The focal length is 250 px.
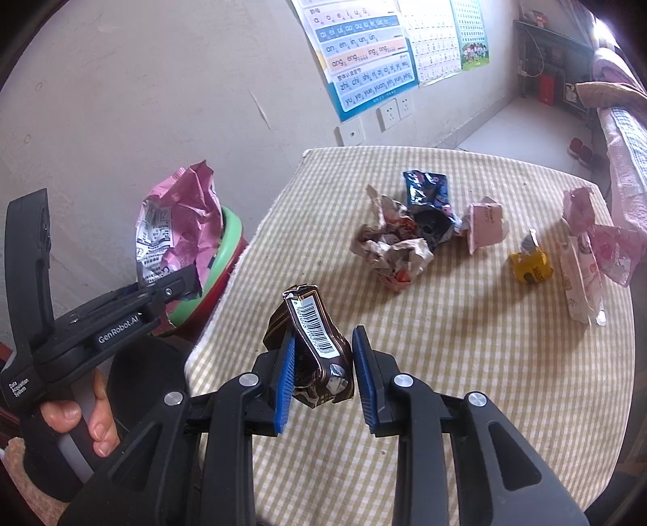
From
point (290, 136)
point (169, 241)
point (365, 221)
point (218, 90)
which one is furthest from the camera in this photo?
point (290, 136)

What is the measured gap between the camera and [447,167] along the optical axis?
12.29 inches

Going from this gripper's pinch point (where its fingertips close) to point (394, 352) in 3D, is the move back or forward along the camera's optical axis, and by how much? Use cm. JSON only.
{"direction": "forward", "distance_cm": 8.1}

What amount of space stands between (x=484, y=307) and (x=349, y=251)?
0.531 ft

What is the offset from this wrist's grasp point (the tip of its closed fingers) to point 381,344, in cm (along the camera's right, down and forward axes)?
(5.2, 2.9, 8.8)

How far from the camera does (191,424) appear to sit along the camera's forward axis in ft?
0.198

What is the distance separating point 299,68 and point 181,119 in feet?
0.981

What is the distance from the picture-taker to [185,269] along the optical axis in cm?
16.7

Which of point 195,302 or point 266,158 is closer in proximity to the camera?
point 195,302

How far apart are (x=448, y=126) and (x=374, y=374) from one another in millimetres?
1210

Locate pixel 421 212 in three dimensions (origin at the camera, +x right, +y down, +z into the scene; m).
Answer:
(0.098, -0.062, 0.233)

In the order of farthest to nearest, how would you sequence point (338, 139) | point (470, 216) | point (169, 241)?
point (338, 139)
point (470, 216)
point (169, 241)

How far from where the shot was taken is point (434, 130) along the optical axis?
2.805 ft

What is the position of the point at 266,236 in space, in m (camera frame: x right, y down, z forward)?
(-0.081, -0.052, 0.345)

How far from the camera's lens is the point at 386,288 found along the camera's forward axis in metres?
0.247

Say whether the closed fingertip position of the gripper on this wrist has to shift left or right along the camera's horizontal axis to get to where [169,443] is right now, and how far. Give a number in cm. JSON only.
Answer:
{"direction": "left", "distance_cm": 4.3}

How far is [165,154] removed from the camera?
0.400 metres

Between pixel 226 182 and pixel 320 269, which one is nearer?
pixel 320 269

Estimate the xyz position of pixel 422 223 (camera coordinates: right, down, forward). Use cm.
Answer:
(10.2, -5.2, 24.1)

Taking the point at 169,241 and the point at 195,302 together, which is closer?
the point at 169,241

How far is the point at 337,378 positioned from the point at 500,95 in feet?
6.325

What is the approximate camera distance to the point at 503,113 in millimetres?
1068

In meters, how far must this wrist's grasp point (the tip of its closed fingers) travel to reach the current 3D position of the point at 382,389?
0.057

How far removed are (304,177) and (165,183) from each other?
26.2cm

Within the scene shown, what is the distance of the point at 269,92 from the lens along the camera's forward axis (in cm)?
45.1

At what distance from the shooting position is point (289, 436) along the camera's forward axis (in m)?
0.195

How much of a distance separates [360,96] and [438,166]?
448 mm
